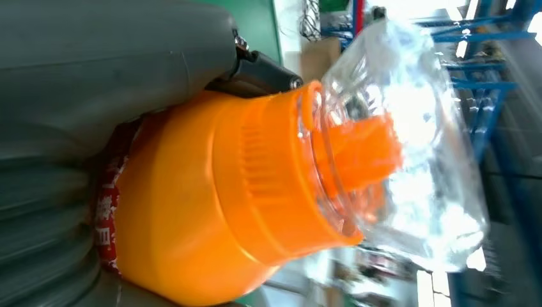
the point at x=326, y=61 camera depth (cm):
100.3
